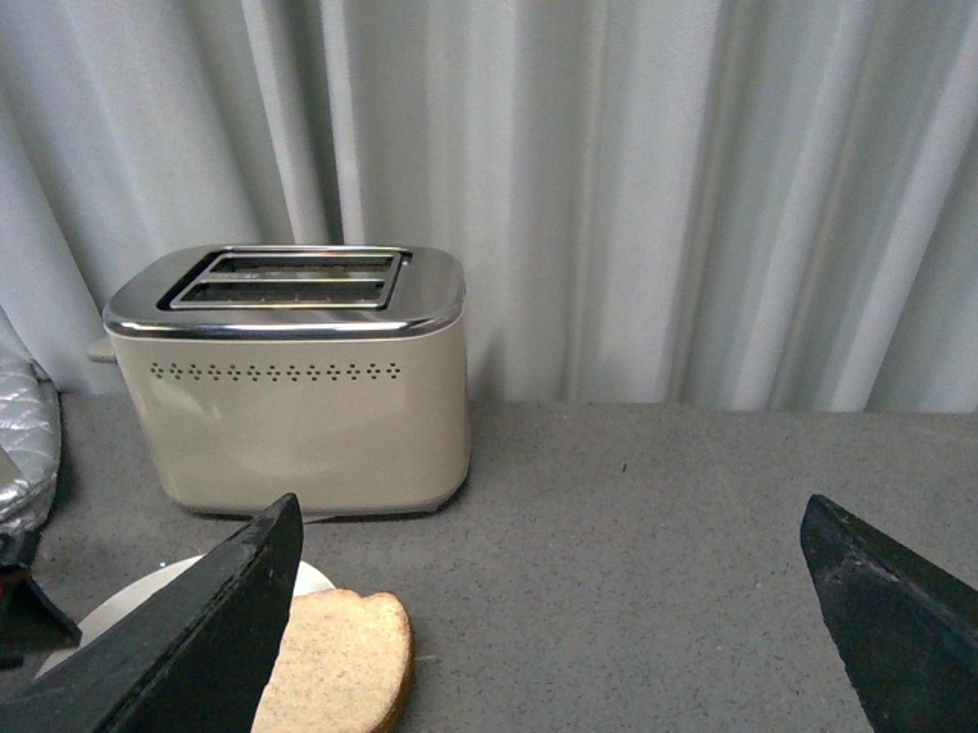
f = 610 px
gripper-frame offset to the bread at 344,665, in inches? Left: 3.6 inches, down: 9.7 inches and forward: 5.5 inches.
How much more must the gripper move forward for its fingers to be level with the toaster at 300,370, in inches? Around 10.8 inches.
What's the left-right separation from the fingertips to the toaster at 300,370, in inches? Left: 5.3 inches.
